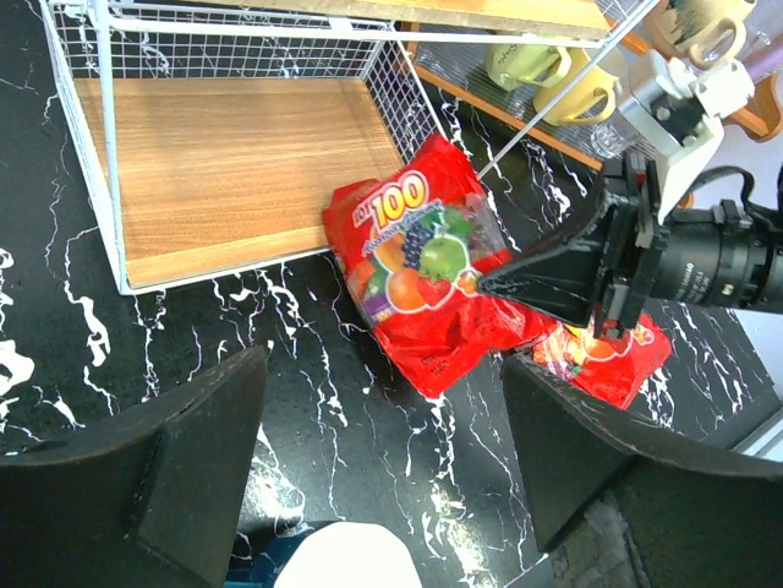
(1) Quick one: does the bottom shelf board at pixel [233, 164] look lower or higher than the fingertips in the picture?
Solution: The bottom shelf board at pixel [233, 164] is higher in the picture.
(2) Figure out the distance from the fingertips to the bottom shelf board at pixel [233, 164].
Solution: Looks like 33.7 centimetres.
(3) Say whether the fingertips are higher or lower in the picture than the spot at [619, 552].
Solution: The fingertips are higher in the picture.
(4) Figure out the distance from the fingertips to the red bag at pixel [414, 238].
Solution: Looks like 22.0 centimetres.
